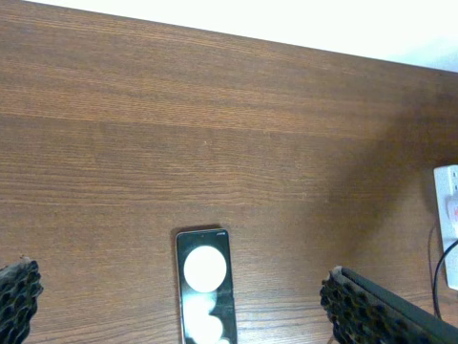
How far forward, along the gripper's axis, is the phone at (203, 247) from the tips of the jaws? Reply in plain English.
=> In the gripper's forward direction, the gap from the tips to the phone at (203, 247) measures 0.242 m.
Lateral shift needed to align the end effector with the phone at (203, 247)? Reply in plain English.
=> The horizontal offset in the image from the tool tip to the phone at (203, 247) is 0.019 m to the right.
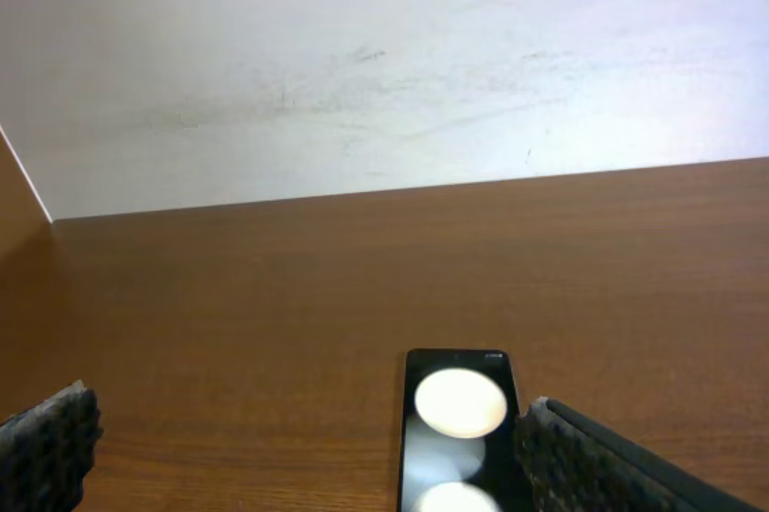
How far forward, along the gripper's axis, is the phone at (462, 471) from the tips of the jaws? Reply in plain English.
=> In the gripper's forward direction, the gap from the tips to the phone at (462, 471) measures 0.109 m.
Lateral shift needed to align the end effector with the phone at (462, 471)? Reply in plain English.
=> The horizontal offset in the image from the tool tip to the phone at (462, 471) is 0.081 m to the right.
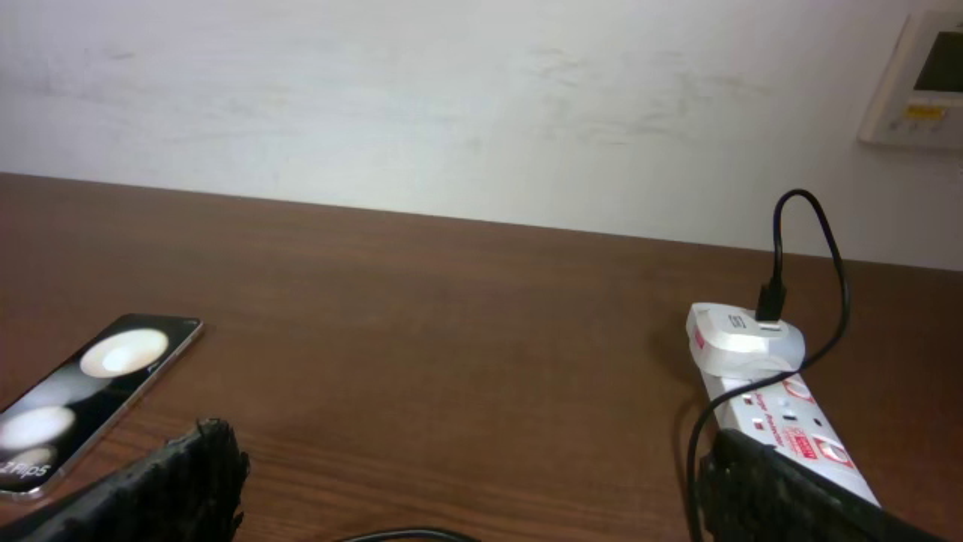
How far forward, along the gripper's axis, is the phone at (62, 414) from the tips of the jaws? Reply in plain English.
=> In the gripper's forward direction, the gap from the tips to the phone at (62, 414) measures 0.171 m.
Lateral shift needed to align the end effector with the phone at (62, 414)? Reply in plain English.
=> The horizontal offset in the image from the tool tip to the phone at (62, 414) is 0.269 m to the left.
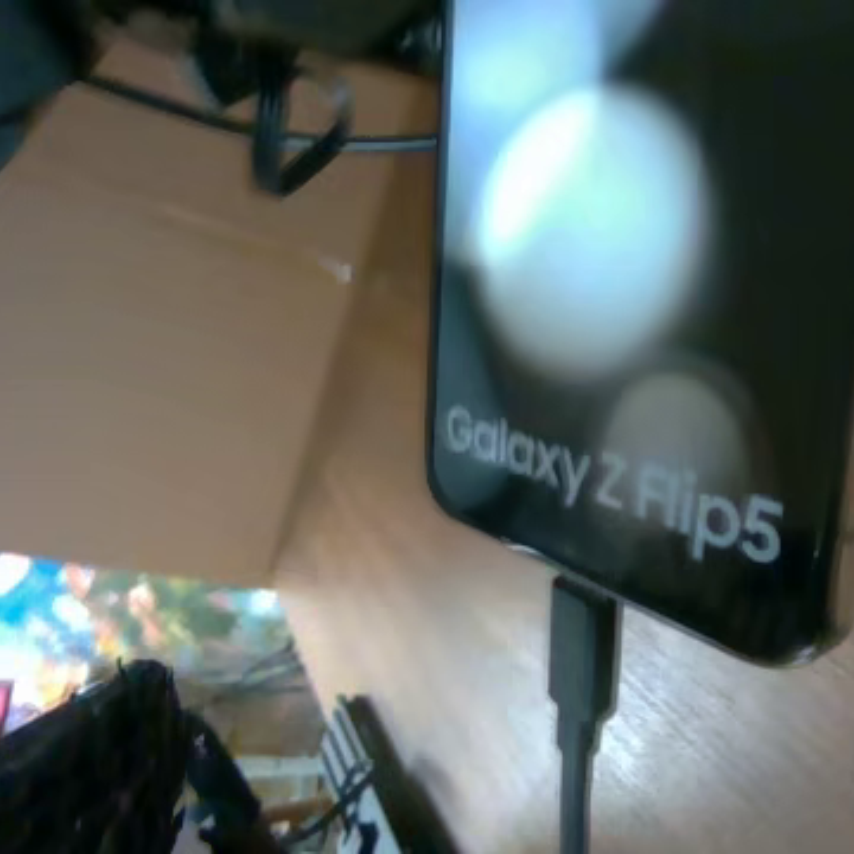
How far forward, along the gripper's axis, is the phone at (674, 145) from the tips of the jaws? Reply in plain English.
=> In the gripper's forward direction, the gap from the tips to the phone at (674, 145) measures 0.013 m.
Lateral shift needed to align the end effector with the phone at (674, 145)? Reply in plain English.
=> The horizontal offset in the image from the tool tip to the phone at (674, 145) is 0.014 m to the right.
